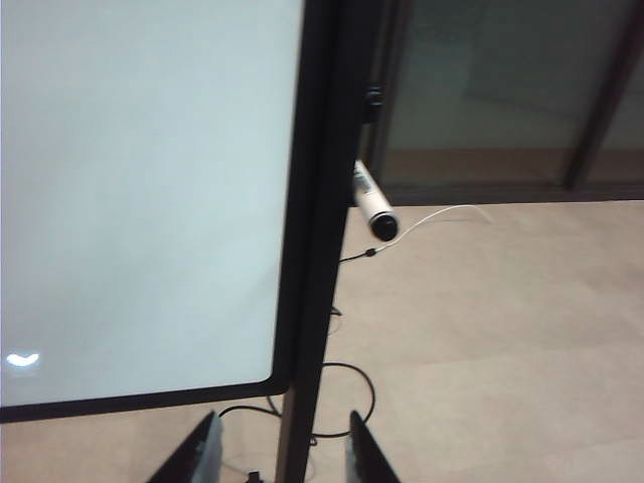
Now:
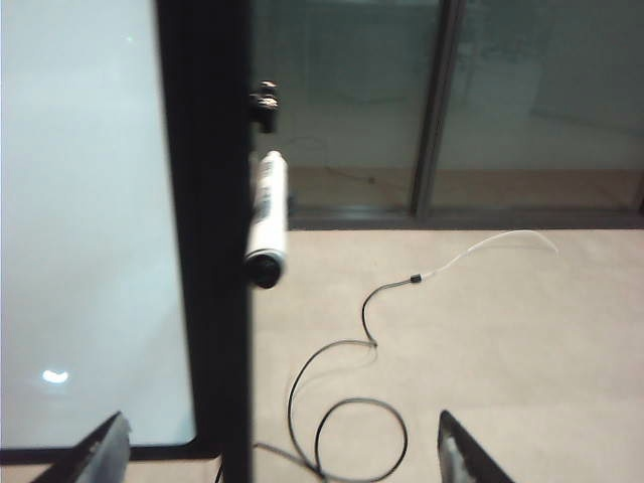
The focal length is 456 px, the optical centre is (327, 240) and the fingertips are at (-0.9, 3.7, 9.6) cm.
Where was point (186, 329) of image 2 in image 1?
[280, 284]
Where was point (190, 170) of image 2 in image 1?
[314, 155]
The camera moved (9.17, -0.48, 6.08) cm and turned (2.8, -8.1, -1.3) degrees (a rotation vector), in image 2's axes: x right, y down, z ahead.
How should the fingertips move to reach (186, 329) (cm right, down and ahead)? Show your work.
Same point in image 1: (280, 284)
Lens distortion: small
Without the rotation = (280, 284) rotated by (-2.8, 8.1, 1.3) degrees = (343, 306)
Parallax in x = 343 − 186 = 157 px
Pixels from centre = 343 − 327 = 16 px
Depth = (focal length × move right − pixels from centre × move ahead) / parallax = (456 × 9.17 − 16 × 6.08) / 157 = (4181.52 − 97.28) / 157 = 4084.24 / 157 = 26.0 cm
Right of the camera = (x − centre x) × depth / focal length = (186 − 327) × 26.0 / 456 = -8.0 cm
Down from the camera = (y − centre y) × depth / focal length = (329 − 240) × 26.0 / 456 = 5.1 cm
From the fingertips = (right, down, depth) − fingertips = (-8.0, 5.1, 26.0) − (-0.9, 3.7, 9.6) = (-7.1, 1.4, 16.4) cm
Between the fingers? no
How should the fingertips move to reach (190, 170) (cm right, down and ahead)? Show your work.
Same point in image 1: (314, 155)
Lens distortion: small
Without the rotation = (314, 155) rotated by (-2.8, 8.1, 1.3) degrees = (380, 178)
Parallax in x = 380 − 190 = 190 px
Pixels from centre = 380 − 327 = 53 px
Depth = (focal length × move right − pixels from centre × move ahead) / parallax = (456 × 9.17 − 53 × 6.08) / 190 = (4181.52 − 322.24) / 190 = 3859.28 / 190 = 20.3 cm
Right of the camera = (x − centre x) × depth / focal length = (190 − 327) × 20.3 / 456 = -6.1 cm
Down from the camera = (y − centre y) × depth / focal length = (170 − 240) × 20.3 / 456 = -3.1 cm
From the fingertips = (right, down, depth) − fingertips = (-6.1, -3.1, 20.3) − (-0.9, 3.7, 9.6) = (-5.2, -6.8, 10.7) cm
Between the fingers? no
